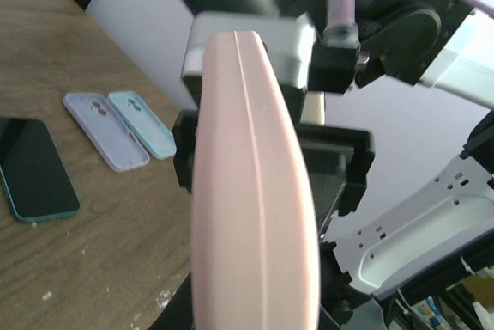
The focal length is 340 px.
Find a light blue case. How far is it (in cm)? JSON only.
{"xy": [153, 134], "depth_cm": 61.0}
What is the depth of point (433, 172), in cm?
66.6
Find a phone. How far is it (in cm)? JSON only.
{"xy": [40, 192], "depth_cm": 37.4}
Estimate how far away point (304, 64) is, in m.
0.11
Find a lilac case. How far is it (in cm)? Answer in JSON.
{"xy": [90, 108], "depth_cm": 54.1}
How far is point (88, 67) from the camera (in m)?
0.62
